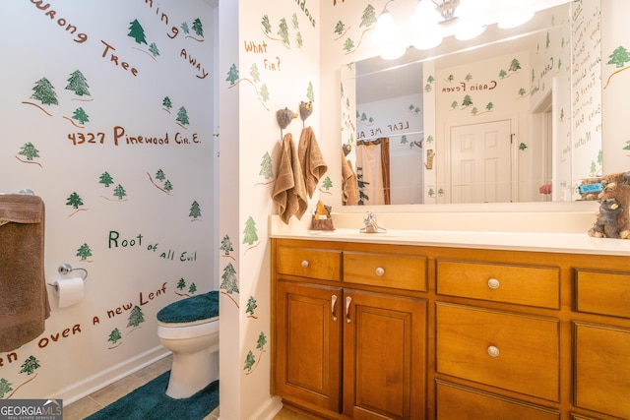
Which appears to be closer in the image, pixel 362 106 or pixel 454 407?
pixel 454 407

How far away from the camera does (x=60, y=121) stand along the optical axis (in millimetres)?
1486

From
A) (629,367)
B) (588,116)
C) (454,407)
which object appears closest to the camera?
(629,367)

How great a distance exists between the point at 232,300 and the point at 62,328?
41.7 inches

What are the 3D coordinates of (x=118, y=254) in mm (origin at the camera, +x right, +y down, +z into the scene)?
(-1281, 289, 1755)

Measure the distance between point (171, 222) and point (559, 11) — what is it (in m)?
2.67

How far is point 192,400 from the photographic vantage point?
1.50m

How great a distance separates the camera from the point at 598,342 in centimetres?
82

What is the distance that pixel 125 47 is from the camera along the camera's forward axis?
5.85 feet

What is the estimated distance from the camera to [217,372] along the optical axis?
67.3 inches

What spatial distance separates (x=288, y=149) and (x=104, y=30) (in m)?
1.42

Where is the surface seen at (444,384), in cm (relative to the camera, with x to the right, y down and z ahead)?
(50, 67, 104)

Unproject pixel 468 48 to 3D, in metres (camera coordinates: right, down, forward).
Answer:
(0.85, -0.90, 1.50)

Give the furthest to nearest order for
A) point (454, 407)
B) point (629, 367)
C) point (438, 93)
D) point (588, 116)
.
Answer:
point (438, 93), point (588, 116), point (454, 407), point (629, 367)

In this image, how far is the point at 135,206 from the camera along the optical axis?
185cm

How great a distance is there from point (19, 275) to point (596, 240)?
2.34m

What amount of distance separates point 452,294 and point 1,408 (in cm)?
200

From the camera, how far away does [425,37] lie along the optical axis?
5.25 feet

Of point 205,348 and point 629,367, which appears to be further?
point 205,348

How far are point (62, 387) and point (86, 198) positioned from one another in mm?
1048

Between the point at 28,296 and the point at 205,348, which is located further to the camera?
the point at 205,348

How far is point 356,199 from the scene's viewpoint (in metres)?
1.82

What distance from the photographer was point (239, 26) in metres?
1.24
